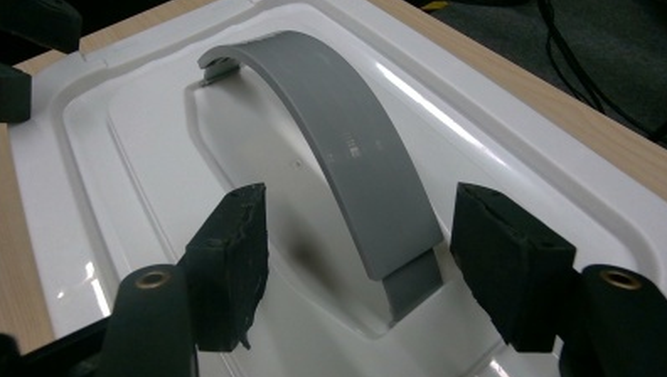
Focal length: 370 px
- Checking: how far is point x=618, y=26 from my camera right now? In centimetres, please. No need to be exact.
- 137cm.
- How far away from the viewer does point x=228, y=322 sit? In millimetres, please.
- 75mm.
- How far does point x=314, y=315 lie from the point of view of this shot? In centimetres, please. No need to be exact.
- 19cm.
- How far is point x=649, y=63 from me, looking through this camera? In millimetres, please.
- 1258mm.
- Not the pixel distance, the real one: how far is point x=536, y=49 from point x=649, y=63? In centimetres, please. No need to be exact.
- 36cm.
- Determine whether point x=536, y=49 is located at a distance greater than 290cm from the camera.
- Nope.
